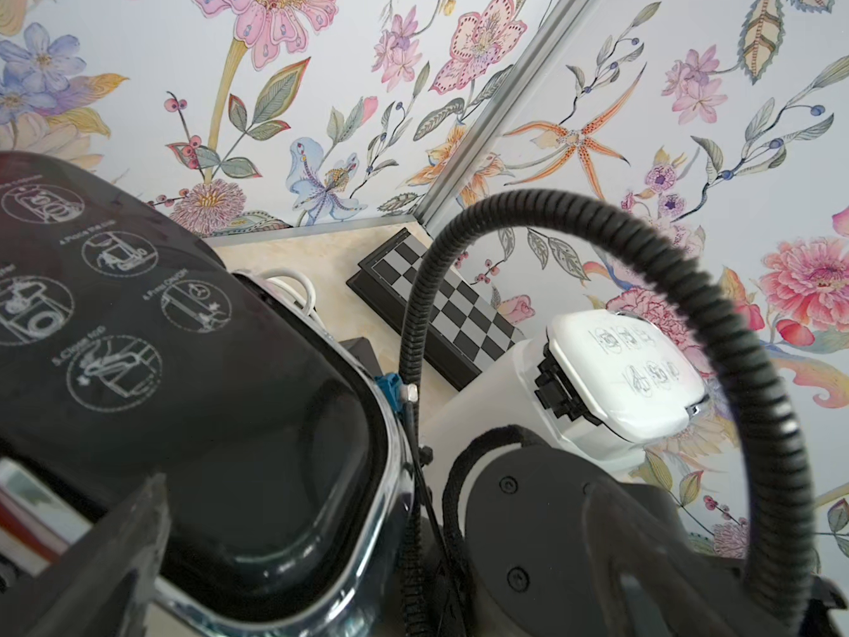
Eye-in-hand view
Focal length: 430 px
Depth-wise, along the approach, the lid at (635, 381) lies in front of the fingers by 171 millimetres.
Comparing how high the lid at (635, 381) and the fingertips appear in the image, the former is higher.
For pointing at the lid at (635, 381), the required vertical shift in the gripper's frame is down.
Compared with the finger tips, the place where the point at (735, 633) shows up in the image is lower.
